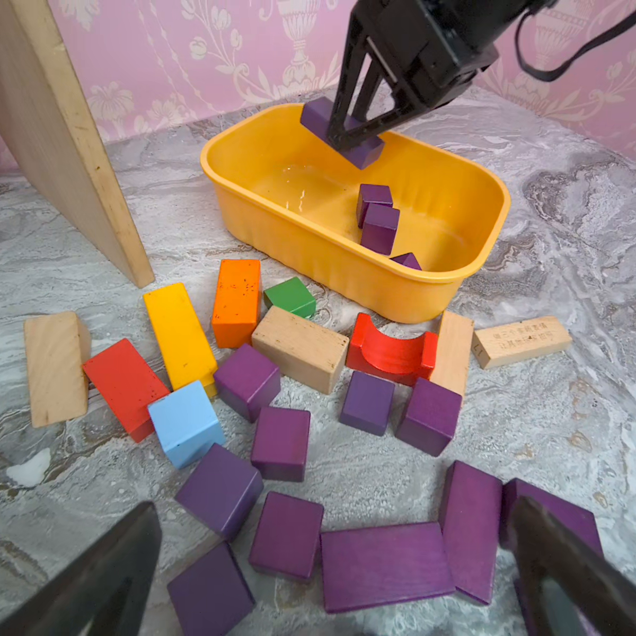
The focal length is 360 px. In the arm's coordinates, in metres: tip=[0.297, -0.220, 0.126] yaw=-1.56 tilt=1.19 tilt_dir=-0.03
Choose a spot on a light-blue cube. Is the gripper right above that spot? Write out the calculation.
Light-blue cube: pixel (183, 416)
Where the gripper would land: (317, 568)
Offset right in the picture ≈ -0.076 m
Offset up in the picture ≈ 0.065 m
Picture right, in the arm's axes = (cos(yaw), sin(yaw)) = (cos(-1.56), sin(-1.56)) = (0.011, -1.000)
Picture up, in the arm's axes = (-sin(yaw), cos(yaw)) = (1.000, 0.011)
Move = offset right × picture right + offset up × picture up = -0.076 × (0.011, -1.000) + 0.065 × (1.000, 0.011) = (0.064, 0.077) m
Goal = tip + move = (0.297, -0.220) + (0.064, 0.077) = (0.361, -0.143) m
Distance to move = √(0.064² + 0.077²) = 0.100 m
Lined up (within 0.02 m)? 0.100 ≥ 0.02, so no
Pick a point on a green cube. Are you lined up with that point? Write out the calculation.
Green cube: pixel (289, 294)
Where the gripper would land: (317, 568)
Offset right in the picture ≈ -0.026 m
Offset up in the picture ≈ 0.166 m
Picture right, in the arm's axes = (cos(yaw), sin(yaw)) = (cos(-1.56), sin(-1.56)) = (0.011, -1.000)
Picture up, in the arm's axes = (-sin(yaw), cos(yaw)) = (1.000, 0.011)
Move = offset right × picture right + offset up × picture up = -0.026 × (0.011, -1.000) + 0.166 × (1.000, 0.011) = (0.166, 0.028) m
Goal = tip + move = (0.297, -0.220) + (0.166, 0.028) = (0.463, -0.192) m
Distance to move = √(0.166² + 0.028²) = 0.168 m
Lined up (within 0.02 m)? 0.168 ≥ 0.02, so no
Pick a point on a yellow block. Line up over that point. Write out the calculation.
Yellow block: pixel (190, 363)
Where the gripper would land: (317, 568)
Offset right in the picture ≈ -0.086 m
Offset up in the picture ≈ 0.105 m
Picture right, in the arm's axes = (cos(yaw), sin(yaw)) = (cos(-1.56), sin(-1.56)) = (0.011, -1.000)
Picture up, in the arm's axes = (-sin(yaw), cos(yaw)) = (1.000, 0.011)
Move = offset right × picture right + offset up × picture up = -0.086 × (0.011, -1.000) + 0.105 × (1.000, 0.011) = (0.104, 0.087) m
Goal = tip + move = (0.297, -0.220) + (0.104, 0.087) = (0.401, -0.133) m
Distance to move = √(0.104² + 0.087²) = 0.136 m
Already lined up (within 0.02 m)? 0.136 ≥ 0.02, so no
